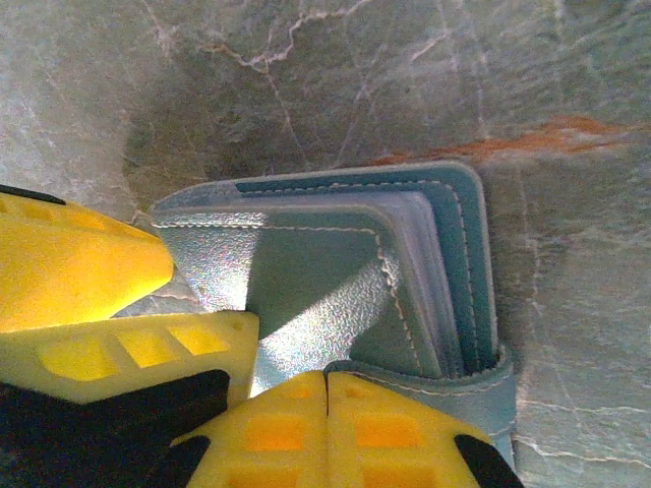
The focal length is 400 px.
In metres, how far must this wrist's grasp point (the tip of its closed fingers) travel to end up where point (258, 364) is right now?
0.032

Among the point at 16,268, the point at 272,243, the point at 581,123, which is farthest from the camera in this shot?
the point at 16,268

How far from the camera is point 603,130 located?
0.195 ft

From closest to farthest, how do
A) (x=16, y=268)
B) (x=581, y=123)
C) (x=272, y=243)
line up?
(x=581, y=123), (x=272, y=243), (x=16, y=268)

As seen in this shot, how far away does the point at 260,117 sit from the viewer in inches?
3.43

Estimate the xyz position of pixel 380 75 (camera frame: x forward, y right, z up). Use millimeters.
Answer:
(70, 9, 29)

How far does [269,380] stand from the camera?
12.0cm

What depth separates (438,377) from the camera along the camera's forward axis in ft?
0.261

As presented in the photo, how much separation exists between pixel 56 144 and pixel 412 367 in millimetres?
134

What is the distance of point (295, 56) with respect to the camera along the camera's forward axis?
7.6 cm

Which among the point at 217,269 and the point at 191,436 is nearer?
the point at 191,436

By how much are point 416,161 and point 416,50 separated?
0.064 ft

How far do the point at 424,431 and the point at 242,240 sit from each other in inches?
1.99

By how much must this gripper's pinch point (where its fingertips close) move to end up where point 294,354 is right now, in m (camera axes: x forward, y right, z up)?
(0.009, -0.009, 0.006)

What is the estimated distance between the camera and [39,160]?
0.144 metres

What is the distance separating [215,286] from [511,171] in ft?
0.241

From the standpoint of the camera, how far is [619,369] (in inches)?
3.17

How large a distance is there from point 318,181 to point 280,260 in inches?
0.74

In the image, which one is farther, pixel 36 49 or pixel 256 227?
pixel 36 49

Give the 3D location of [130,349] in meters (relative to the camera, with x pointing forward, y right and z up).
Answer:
(0.074, -0.037, -0.020)

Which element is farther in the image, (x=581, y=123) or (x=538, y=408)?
(x=538, y=408)

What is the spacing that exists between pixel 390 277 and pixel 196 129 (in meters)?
0.062

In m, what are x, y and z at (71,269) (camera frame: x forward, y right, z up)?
(0.113, -0.074, -0.008)

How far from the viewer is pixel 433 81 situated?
0.067 m

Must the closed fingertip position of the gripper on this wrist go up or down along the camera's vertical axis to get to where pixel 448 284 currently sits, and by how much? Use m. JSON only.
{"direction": "up", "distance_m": 0.027}

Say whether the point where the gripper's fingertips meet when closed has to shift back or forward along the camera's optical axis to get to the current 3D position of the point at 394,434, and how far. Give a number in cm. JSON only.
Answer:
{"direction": "back", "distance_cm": 2.2}

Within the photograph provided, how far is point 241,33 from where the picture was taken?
7.8 centimetres
